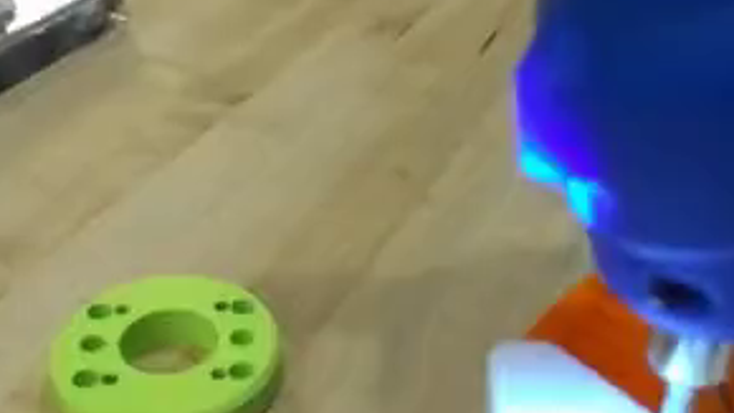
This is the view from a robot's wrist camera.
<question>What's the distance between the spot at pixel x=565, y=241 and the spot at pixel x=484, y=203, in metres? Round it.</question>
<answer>roughly 0.05 metres</answer>
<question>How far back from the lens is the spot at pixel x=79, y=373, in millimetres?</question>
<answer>It's roughly 360 millimetres from the lens.</answer>
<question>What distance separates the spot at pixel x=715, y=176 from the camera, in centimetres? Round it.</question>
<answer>Looks like 10 centimetres.</answer>
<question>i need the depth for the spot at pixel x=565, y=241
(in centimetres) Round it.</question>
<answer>Somewhere near 48 centimetres.</answer>
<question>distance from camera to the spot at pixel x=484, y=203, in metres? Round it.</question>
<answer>It's about 0.50 metres away.</answer>
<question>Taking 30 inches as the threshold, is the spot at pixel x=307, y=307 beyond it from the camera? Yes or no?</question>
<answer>no</answer>
